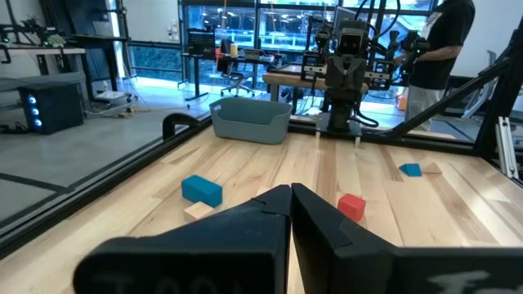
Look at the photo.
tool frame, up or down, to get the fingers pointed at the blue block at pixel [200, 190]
down

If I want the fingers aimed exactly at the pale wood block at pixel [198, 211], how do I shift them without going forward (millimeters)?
102 left, 151 down

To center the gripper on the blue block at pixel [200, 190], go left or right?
left

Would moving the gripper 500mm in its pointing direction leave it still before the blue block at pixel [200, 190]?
No

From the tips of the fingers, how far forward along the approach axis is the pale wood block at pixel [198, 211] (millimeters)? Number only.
222

